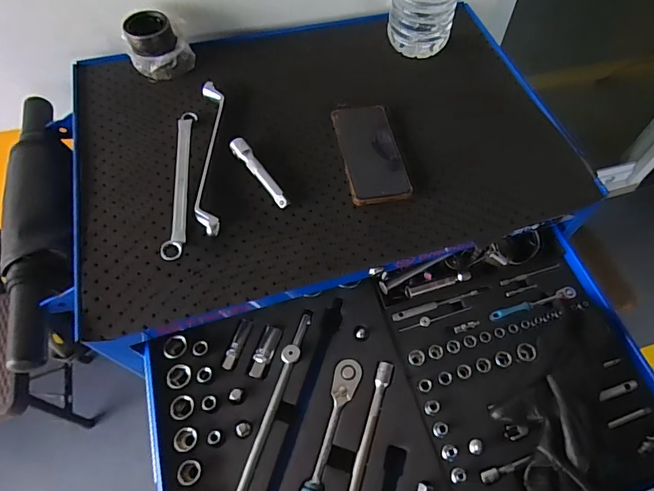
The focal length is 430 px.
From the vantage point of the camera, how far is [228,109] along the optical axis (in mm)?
620

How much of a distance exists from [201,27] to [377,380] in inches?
23.18

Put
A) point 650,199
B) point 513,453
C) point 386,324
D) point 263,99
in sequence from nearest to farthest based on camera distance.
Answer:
point 513,453
point 386,324
point 263,99
point 650,199

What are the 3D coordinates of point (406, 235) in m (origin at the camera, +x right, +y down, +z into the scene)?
(0.101, -0.012, 0.531)

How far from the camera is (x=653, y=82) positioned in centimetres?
173.9

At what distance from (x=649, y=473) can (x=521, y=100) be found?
1.741 feet

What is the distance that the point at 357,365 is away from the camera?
53.0 cm

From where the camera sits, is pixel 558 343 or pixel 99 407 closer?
pixel 558 343

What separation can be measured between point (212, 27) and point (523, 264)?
0.597 meters

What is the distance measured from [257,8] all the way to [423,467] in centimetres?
69.8

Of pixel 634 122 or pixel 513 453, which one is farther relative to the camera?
pixel 634 122

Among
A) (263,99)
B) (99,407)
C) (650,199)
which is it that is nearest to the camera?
(263,99)

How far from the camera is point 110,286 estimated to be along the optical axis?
1.640ft

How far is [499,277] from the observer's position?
586 mm

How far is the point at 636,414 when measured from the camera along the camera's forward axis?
19.22 inches

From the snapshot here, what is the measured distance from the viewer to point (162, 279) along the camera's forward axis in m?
0.508

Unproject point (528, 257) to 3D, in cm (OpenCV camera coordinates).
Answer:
(29.1, 1.7, 59.5)

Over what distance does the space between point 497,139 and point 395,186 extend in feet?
0.630

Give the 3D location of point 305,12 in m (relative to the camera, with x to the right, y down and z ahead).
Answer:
(-0.033, -0.376, 0.694)

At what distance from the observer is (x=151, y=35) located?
24.43 inches

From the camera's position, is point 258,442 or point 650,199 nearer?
point 258,442

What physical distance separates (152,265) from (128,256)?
0.030 meters

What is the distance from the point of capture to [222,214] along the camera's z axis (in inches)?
21.35
